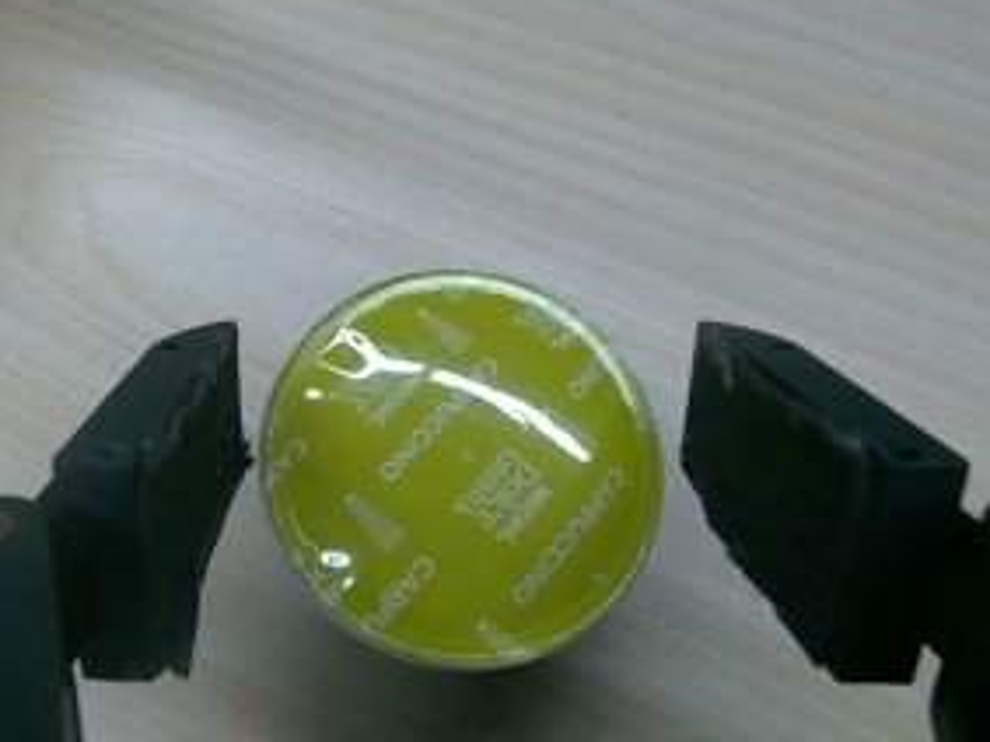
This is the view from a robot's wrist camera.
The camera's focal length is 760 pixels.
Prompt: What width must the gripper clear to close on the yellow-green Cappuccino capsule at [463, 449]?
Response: 4.9 centimeters, roughly.

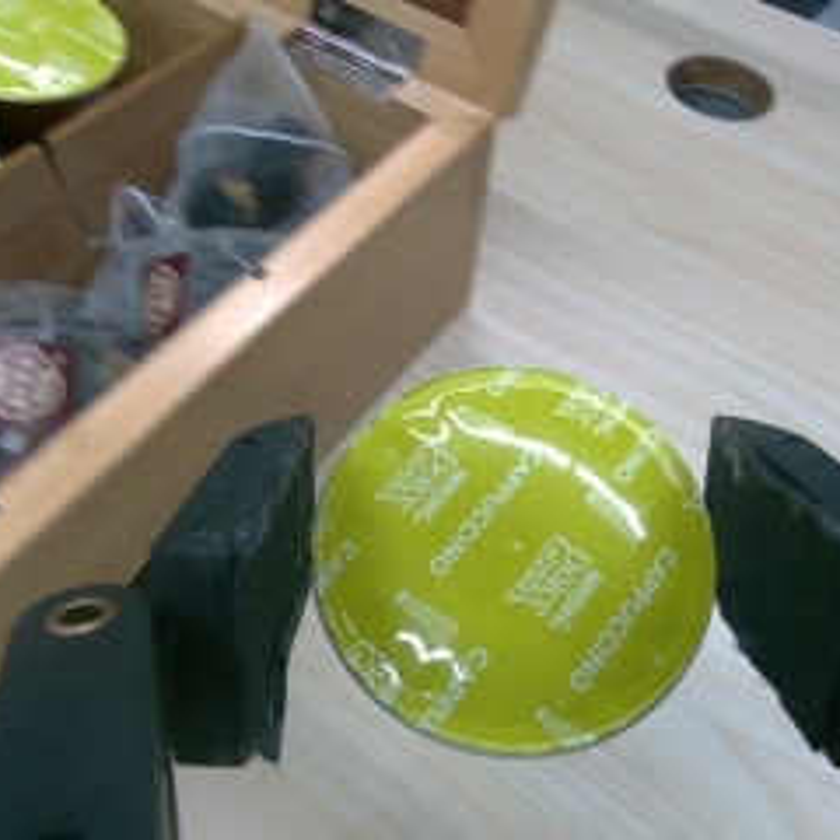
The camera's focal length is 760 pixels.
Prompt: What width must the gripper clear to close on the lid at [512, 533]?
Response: 4.8 centimeters, roughly.

